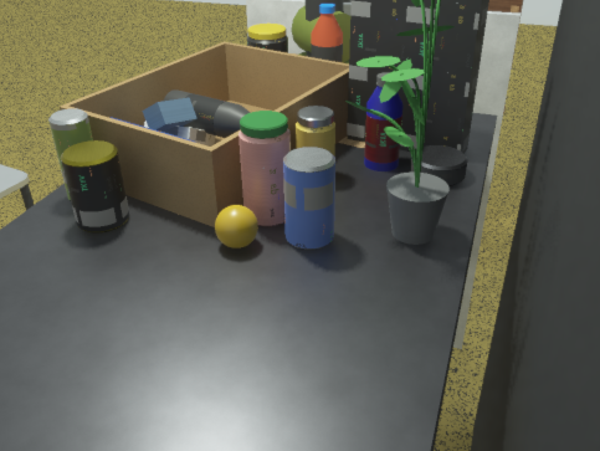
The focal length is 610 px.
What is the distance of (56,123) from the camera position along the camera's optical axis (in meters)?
0.848

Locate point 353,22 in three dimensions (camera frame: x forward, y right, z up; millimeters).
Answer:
(991, 86, 327)

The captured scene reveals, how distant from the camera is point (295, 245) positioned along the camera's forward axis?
810mm

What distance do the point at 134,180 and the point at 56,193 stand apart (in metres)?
0.138

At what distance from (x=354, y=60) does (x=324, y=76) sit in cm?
10.1

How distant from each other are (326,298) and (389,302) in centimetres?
7.4

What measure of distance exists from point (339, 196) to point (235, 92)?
43.5 centimetres

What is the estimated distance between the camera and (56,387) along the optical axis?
61.3cm

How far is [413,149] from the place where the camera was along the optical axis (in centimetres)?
77.3

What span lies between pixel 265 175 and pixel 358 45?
33.3 centimetres

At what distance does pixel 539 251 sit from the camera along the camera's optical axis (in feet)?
2.263

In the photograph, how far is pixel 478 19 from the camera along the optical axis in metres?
0.897

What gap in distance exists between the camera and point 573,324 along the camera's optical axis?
0.393m

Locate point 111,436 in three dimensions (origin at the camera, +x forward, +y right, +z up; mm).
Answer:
(562, -173, -194)

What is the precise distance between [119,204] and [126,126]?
0.113 meters

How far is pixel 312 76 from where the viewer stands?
112.5cm

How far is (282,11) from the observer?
1.521 meters

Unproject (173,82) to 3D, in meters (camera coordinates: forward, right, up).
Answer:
(1.111, -0.230, 0.259)
